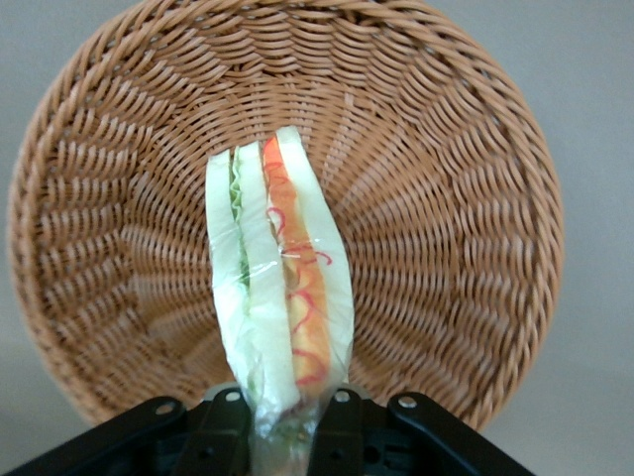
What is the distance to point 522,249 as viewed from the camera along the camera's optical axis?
8.16 inches

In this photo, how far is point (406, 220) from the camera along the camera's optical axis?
0.238 m

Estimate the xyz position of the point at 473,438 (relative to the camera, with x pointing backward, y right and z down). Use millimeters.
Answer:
(-97, 39, 50)

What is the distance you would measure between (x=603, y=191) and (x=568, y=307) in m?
0.079

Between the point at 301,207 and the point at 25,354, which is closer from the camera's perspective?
the point at 301,207

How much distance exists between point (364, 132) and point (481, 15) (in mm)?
96

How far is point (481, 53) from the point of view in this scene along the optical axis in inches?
7.03

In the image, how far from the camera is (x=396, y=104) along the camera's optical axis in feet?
0.730

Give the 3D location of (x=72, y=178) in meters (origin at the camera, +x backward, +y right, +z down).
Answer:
(-0.210, -0.136, -0.035)

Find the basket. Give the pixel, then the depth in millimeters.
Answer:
(466, 248), 238 millimeters

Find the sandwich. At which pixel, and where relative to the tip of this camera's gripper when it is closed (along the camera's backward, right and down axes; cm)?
(282,317), offset (3.1, -0.1, -2.7)

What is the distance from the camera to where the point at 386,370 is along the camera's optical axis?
259mm

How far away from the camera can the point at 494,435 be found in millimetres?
280

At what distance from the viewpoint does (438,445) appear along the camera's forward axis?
0.310 ft

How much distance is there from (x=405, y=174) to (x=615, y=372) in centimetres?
20.6

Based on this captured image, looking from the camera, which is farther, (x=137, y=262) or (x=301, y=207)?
(x=137, y=262)

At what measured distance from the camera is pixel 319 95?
0.738 feet

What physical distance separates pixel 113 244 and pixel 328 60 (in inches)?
6.84

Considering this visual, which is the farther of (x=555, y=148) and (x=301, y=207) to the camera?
(x=555, y=148)
